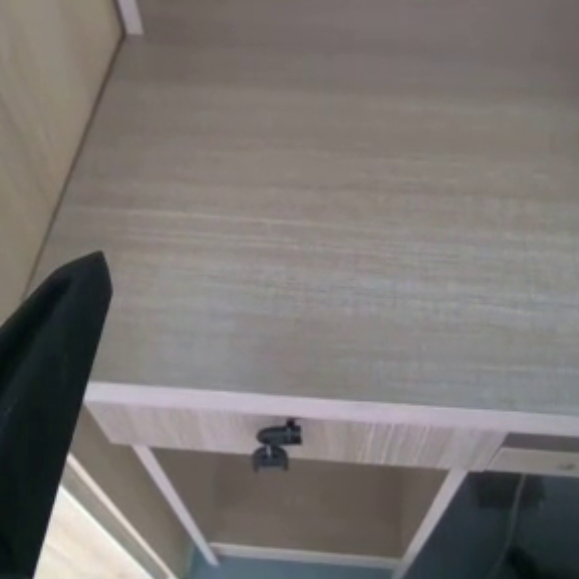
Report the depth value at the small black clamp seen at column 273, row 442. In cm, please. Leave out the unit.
41.2
